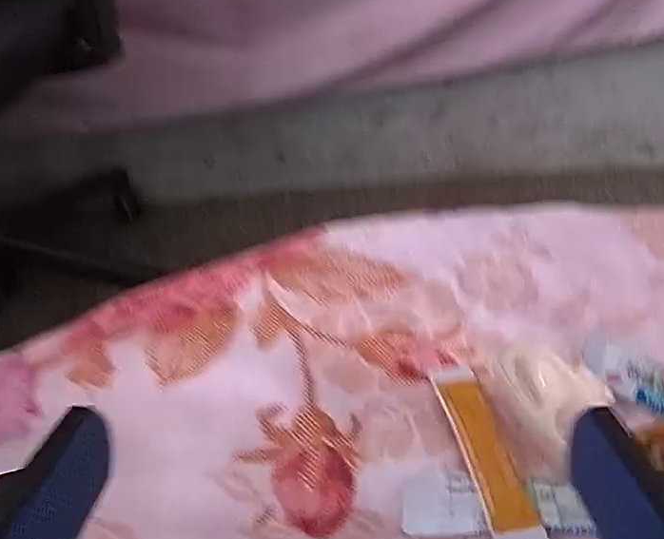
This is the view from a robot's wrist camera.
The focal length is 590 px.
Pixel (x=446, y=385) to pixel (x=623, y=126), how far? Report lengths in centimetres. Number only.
118
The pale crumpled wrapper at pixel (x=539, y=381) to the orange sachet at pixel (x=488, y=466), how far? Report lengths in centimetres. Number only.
4
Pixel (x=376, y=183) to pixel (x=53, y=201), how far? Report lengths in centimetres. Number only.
61
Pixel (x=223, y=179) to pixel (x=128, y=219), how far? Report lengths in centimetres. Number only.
19
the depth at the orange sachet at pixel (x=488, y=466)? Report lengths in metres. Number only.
0.16
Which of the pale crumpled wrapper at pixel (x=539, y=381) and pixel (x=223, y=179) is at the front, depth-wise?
pale crumpled wrapper at pixel (x=539, y=381)
